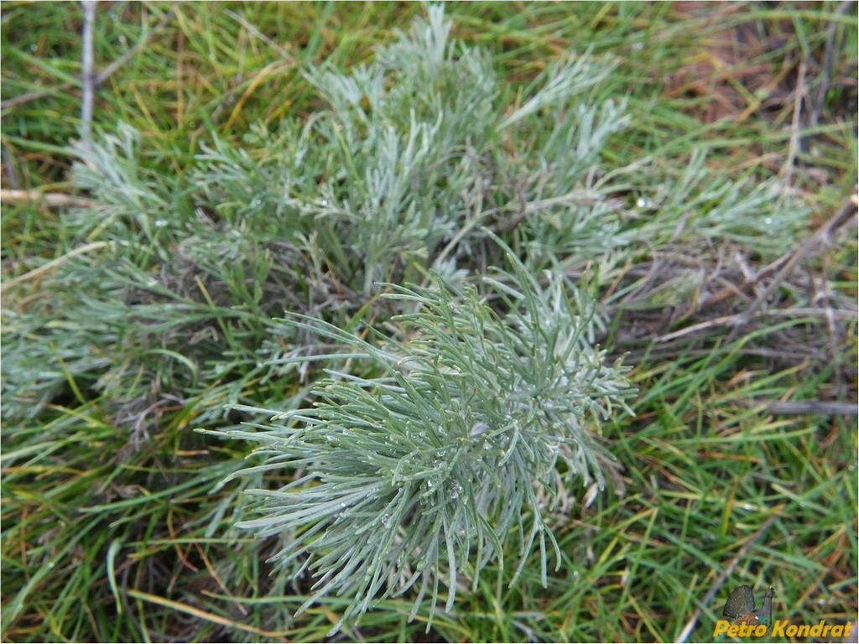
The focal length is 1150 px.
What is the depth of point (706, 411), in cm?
47.7
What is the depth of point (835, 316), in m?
0.480
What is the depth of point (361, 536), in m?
0.341
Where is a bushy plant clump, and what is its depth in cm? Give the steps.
Pixel: (439, 439)
Edge pixels: (282, 563), (591, 323)
Span in pixels = √((591 - 282)² + (563 - 323)²) = 391 px
Real span ≈ 12.0 cm
Depth = focal length · real span / span in pixels = 1150 · 12.0 / 391 = 35.3 cm
